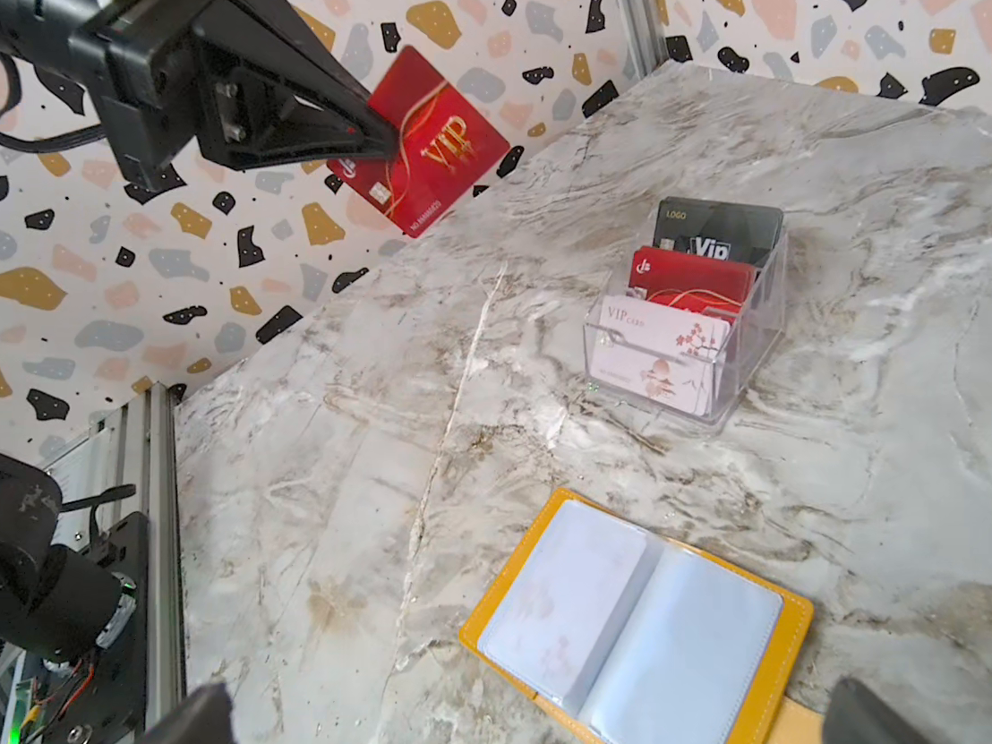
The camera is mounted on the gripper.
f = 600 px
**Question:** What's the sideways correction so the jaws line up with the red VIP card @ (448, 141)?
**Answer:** 3.2 centimeters left

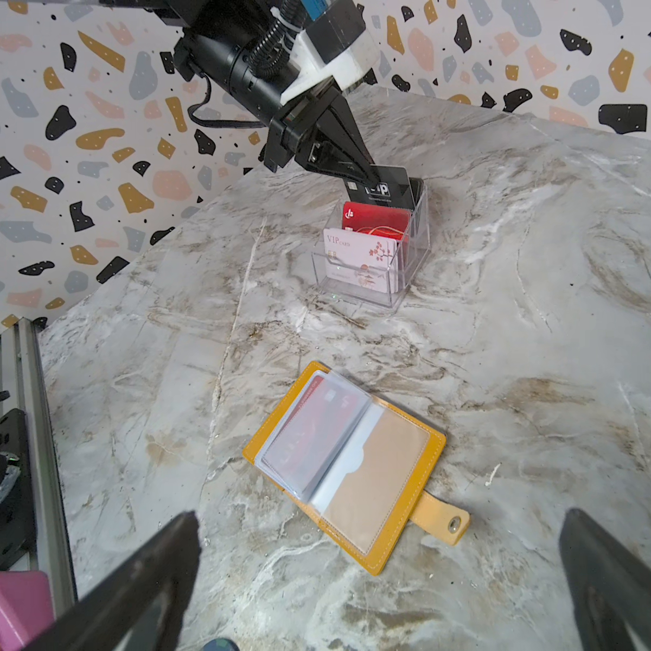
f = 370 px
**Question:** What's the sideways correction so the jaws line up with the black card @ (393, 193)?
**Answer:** 1.8 centimeters right

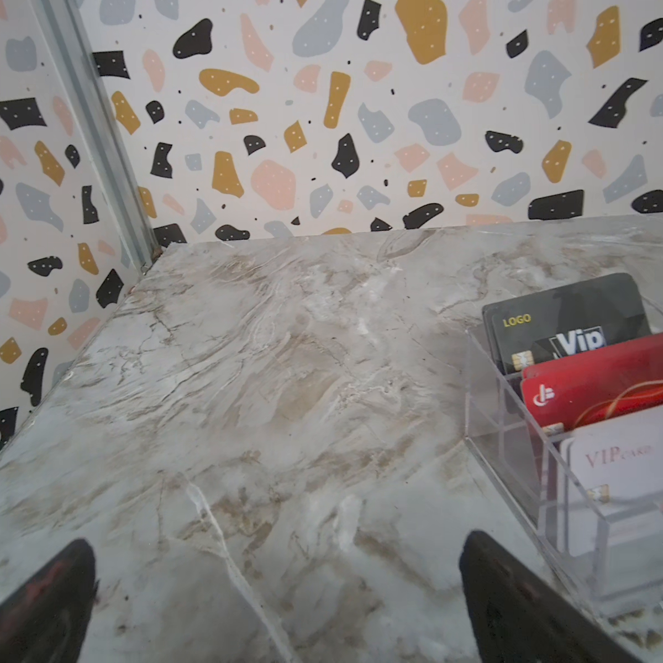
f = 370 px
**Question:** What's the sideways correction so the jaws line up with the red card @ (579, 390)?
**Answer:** 14.8 centimeters right

